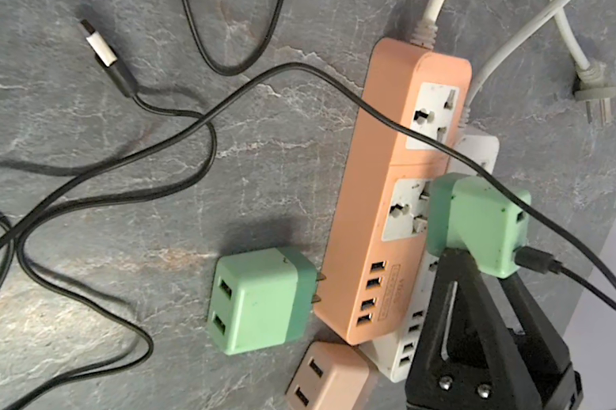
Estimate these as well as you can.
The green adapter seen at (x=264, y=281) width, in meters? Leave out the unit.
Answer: 0.053
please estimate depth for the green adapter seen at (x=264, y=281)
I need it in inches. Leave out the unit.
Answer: 9.9
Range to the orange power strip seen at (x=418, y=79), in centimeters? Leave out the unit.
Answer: 26.5
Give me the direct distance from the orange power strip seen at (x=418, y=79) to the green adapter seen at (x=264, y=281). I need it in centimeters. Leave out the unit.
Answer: 11.8
